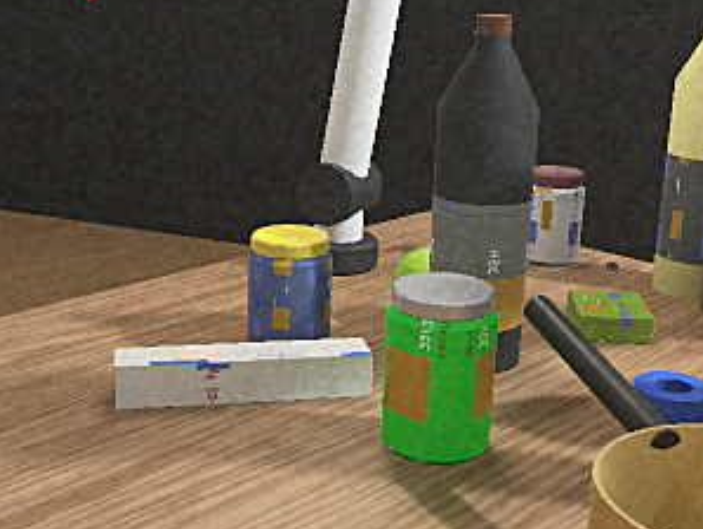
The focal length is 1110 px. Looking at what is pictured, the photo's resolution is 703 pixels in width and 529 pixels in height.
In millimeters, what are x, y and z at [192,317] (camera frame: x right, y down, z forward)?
(-161, 54, 1119)

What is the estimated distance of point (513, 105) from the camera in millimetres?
937

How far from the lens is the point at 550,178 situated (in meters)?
1.30

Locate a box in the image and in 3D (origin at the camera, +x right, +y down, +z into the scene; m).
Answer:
[612, 317], at (0.252, 0.051, 1.079)

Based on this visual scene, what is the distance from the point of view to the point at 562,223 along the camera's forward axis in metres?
1.31

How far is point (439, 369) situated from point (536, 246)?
0.56 metres

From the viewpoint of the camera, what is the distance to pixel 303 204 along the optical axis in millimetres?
1270

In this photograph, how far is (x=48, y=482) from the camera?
77.6cm

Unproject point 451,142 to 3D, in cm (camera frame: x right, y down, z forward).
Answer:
(8.6, -10.4, 95.3)

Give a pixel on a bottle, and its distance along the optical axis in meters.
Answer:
(487, 178), 0.947 meters

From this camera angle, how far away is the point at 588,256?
138.6 cm

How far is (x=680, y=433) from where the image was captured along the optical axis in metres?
0.68

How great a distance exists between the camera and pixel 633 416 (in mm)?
689
